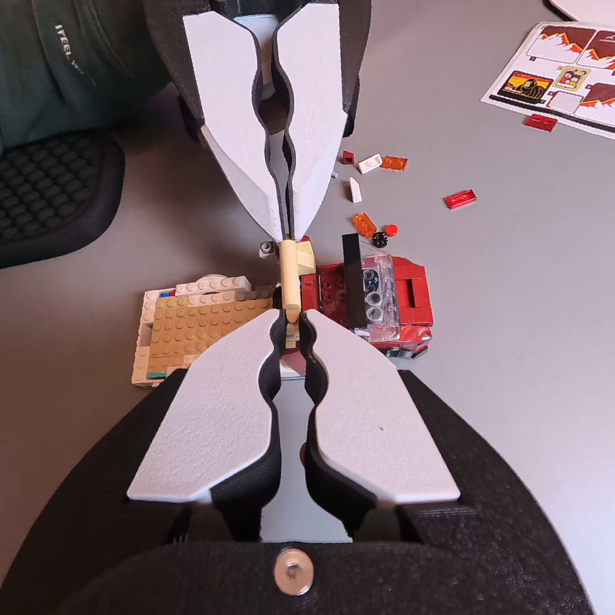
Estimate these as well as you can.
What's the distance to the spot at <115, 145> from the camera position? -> About 0.309 m.
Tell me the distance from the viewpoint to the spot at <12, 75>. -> About 0.268 m.
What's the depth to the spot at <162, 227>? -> About 0.274 m.
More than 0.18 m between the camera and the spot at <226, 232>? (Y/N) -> Y.
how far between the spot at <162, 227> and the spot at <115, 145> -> About 0.104 m.
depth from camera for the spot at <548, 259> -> About 0.205 m.
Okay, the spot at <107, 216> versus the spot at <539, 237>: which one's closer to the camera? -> The spot at <539, 237>.
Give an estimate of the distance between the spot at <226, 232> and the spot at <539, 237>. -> About 0.207 m.
